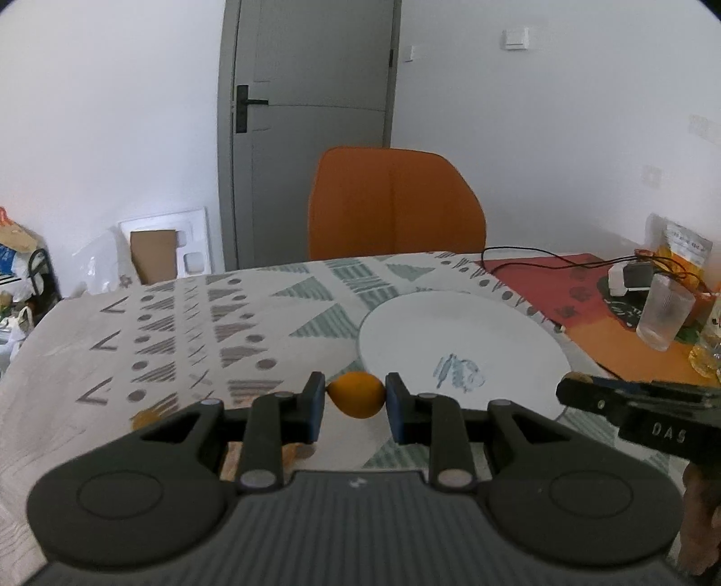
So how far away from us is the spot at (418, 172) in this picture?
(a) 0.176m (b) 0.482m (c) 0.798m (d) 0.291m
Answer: (c)
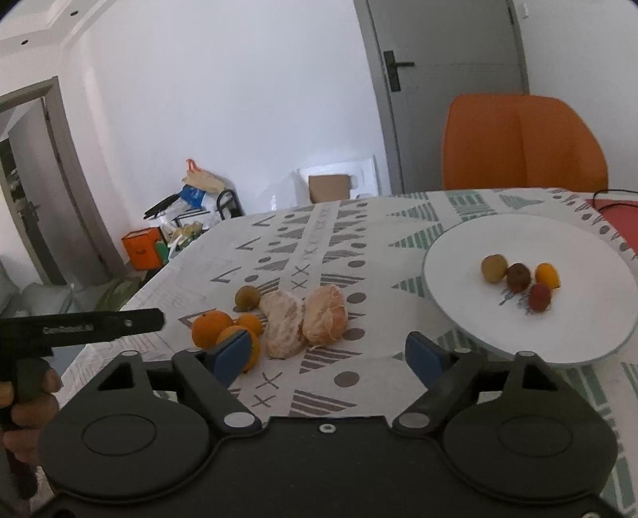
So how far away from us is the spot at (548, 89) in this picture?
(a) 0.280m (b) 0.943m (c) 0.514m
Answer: (b)
